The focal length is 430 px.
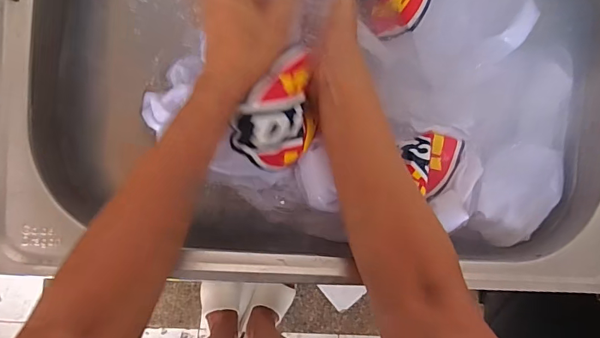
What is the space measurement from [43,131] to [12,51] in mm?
66

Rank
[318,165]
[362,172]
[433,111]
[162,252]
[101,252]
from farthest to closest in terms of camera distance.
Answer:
[433,111] → [318,165] → [362,172] → [162,252] → [101,252]

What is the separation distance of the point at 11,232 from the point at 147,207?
136 millimetres

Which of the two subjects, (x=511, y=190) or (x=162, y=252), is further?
(x=511, y=190)

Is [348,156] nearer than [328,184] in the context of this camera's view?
Yes

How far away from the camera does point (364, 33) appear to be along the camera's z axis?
0.441m

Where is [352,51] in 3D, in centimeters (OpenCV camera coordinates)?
(4.6, -10.0, 37.7)

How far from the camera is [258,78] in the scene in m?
0.349

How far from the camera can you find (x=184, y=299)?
1.167 m

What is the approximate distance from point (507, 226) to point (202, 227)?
1.056 feet

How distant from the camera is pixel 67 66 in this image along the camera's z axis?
418mm

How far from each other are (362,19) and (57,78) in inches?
11.56

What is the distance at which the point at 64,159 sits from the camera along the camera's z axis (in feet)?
1.306

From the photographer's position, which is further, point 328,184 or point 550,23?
point 550,23

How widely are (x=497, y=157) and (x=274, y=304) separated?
2.717 ft

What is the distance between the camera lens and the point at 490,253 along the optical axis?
0.459 m

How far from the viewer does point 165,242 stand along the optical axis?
0.321m

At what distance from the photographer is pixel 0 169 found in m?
0.358

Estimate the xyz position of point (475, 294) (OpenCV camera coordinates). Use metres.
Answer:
(0.518, 0.369, 1.225)

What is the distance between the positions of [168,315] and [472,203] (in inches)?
37.77

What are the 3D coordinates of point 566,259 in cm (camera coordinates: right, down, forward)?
(27.0, 9.2, 42.1)

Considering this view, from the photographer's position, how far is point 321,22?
37.4cm

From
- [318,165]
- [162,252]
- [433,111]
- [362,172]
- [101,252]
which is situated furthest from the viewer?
[433,111]
